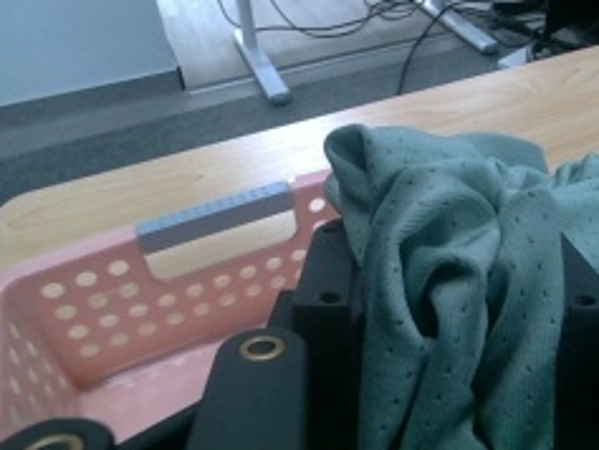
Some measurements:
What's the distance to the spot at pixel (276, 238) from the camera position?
The depth is 39.3 cm.
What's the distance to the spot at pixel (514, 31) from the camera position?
The depth is 190.7 cm.
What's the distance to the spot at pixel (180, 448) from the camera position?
The depth is 7.1 cm.
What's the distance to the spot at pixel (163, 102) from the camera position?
The depth is 179.9 cm.
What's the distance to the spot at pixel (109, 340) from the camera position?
The depth is 31.0 cm.
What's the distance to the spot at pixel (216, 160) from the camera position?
The depth is 46.4 cm.
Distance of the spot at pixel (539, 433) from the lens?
Looks like 7.6 cm.
